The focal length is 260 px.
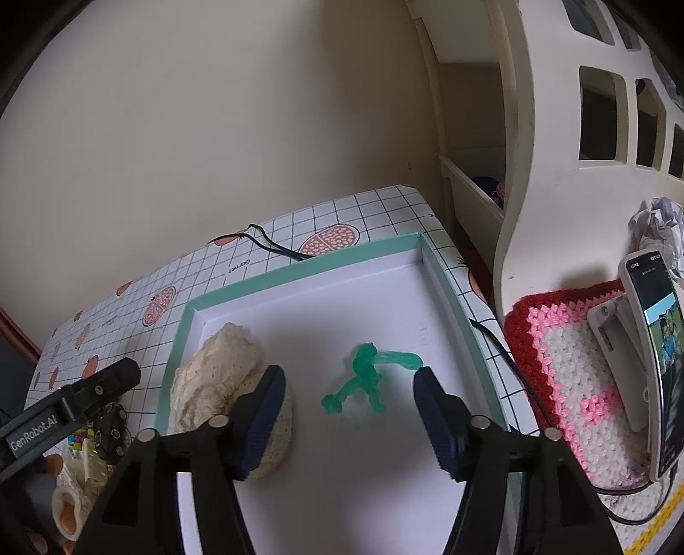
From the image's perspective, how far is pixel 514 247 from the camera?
0.467 ft

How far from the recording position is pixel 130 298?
35.4 cm

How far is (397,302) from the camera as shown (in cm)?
19.8

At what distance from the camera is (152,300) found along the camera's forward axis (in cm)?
31.9

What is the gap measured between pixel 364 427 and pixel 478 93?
447mm

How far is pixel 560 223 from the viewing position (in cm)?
12.3

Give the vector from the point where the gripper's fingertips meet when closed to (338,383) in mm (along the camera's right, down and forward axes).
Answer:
(-7, 17, 39)

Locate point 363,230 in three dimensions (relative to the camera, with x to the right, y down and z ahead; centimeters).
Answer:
(1.8, -7.8, 28.1)

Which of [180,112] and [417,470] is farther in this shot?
[180,112]

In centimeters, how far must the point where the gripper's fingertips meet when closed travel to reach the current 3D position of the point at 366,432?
4.4

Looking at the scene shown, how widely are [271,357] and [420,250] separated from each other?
5.75 inches

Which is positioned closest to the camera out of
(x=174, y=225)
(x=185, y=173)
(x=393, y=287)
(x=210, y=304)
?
(x=393, y=287)

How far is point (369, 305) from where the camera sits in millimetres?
202

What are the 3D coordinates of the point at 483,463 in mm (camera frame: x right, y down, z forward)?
(38, 45, 55)

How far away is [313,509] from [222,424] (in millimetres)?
95

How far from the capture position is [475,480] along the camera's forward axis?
1.98 inches

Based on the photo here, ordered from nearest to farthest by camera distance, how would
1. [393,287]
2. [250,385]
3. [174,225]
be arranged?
[250,385] < [393,287] < [174,225]

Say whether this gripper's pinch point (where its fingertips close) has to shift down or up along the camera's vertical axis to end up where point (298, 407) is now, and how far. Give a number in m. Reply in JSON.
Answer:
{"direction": "down", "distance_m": 0.034}

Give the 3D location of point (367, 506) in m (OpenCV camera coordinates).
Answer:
(0.011, 0.113, 0.112)

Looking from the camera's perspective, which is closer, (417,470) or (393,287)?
(417,470)

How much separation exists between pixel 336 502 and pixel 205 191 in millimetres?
461

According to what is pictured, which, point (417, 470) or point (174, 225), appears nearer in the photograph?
point (417, 470)

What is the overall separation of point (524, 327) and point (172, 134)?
0.512 m

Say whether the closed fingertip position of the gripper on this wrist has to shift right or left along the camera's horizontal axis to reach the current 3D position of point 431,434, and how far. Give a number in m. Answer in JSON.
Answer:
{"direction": "right", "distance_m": 0.030}

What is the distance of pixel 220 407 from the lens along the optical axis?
137 mm

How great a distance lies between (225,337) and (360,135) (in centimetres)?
34.0

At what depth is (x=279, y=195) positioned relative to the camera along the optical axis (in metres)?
0.400
